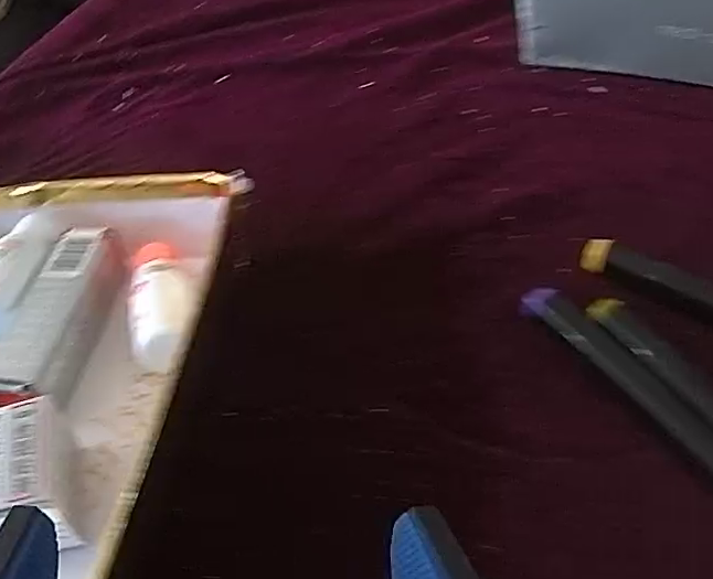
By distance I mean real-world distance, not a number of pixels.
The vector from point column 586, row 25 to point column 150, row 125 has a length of 29 cm.
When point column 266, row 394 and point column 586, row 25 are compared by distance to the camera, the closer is point column 266, row 394.
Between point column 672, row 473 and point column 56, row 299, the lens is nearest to point column 672, row 473.
